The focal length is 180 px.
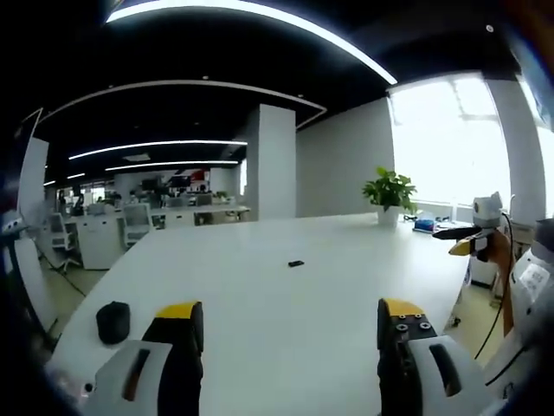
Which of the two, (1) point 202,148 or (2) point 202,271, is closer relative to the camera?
(2) point 202,271

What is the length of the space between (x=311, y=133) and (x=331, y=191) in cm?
156.6

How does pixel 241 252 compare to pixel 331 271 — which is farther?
pixel 241 252

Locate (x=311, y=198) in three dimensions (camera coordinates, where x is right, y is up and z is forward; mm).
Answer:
(607, 416, 4178)

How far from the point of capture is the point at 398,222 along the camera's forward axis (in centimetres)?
117.4

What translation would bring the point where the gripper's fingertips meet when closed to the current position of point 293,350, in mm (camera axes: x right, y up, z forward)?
(14, -122, 67)

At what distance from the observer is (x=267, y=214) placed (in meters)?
3.774

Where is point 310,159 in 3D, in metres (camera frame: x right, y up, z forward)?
(0.591, 1.320, 4.079)

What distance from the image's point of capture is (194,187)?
5.130m

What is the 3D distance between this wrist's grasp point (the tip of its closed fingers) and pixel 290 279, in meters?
0.297

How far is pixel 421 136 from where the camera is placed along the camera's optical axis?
1804 mm

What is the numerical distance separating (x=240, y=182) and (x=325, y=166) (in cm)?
262.3

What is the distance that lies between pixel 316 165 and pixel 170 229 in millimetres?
3498

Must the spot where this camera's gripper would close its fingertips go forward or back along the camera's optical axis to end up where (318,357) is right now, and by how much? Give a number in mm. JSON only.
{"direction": "forward", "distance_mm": 52}

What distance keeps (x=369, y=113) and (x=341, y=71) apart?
0.850 meters

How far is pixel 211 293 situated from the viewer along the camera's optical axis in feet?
1.083

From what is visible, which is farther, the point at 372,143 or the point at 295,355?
the point at 372,143

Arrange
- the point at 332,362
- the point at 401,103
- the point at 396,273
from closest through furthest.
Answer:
the point at 332,362 < the point at 396,273 < the point at 401,103

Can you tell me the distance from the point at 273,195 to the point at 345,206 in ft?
4.860

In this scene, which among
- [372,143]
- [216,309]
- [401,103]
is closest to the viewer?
[216,309]

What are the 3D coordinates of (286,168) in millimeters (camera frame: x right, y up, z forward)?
(46, 1025, 3797)

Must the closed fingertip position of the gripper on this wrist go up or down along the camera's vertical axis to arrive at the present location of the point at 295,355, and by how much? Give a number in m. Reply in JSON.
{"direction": "down", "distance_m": 0.123}

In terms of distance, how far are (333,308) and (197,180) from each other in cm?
575.1

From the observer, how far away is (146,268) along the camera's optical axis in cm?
40.6

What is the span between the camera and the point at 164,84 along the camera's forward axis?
179.6cm

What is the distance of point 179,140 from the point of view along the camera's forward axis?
4216 millimetres

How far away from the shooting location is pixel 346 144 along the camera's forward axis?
3.069 metres
